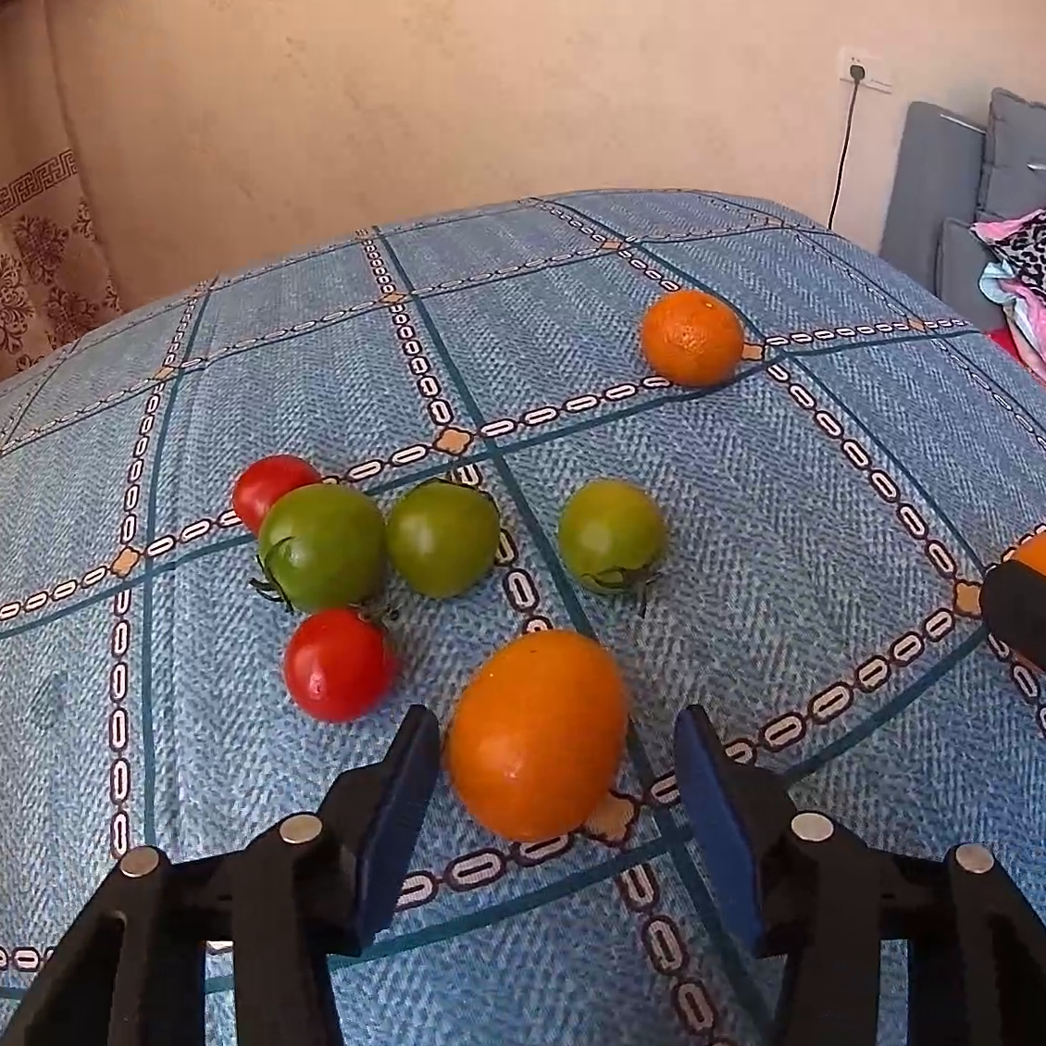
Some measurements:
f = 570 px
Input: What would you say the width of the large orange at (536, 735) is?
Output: about 3.5 centimetres
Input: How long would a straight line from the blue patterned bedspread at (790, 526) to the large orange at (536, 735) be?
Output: about 10.6 centimetres
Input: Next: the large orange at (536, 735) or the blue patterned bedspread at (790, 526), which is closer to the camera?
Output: the large orange
